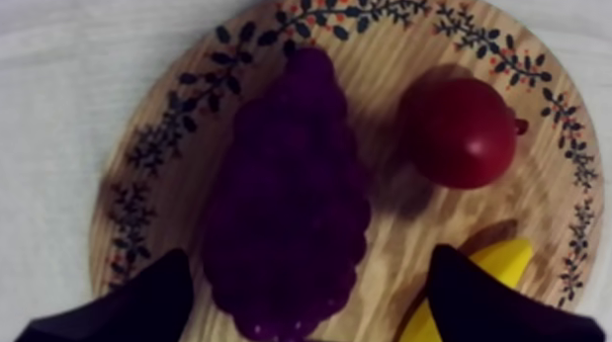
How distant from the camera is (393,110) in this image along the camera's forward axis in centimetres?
16.7

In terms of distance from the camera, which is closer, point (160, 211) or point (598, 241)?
point (160, 211)

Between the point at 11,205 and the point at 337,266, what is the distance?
16.8 centimetres

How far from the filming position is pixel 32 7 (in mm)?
136

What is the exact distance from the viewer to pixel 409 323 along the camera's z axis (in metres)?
0.197

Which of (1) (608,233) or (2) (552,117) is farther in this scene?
(1) (608,233)

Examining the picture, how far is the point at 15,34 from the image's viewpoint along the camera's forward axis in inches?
5.42

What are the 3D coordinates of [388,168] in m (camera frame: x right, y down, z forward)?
(0.038, -0.001, 0.176)

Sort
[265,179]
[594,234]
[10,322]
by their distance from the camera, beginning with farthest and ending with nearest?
[594,234]
[10,322]
[265,179]

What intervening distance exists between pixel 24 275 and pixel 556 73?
313 mm

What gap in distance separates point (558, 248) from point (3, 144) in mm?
324

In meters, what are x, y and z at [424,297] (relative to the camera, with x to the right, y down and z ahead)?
(0.065, 0.070, 0.198)

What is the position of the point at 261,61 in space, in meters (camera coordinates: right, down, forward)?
(-0.018, -0.045, 0.153)

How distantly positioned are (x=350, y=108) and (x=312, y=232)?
0.061 m

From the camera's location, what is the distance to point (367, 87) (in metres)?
0.163

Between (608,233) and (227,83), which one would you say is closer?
(227,83)

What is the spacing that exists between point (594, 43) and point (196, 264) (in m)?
0.257

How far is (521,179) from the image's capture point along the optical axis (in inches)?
7.38

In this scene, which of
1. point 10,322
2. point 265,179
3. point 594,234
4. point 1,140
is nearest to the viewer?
point 265,179

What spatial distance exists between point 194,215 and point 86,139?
62 mm

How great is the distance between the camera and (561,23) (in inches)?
6.70

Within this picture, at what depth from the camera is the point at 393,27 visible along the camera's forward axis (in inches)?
6.16

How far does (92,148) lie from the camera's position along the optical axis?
0.157 m
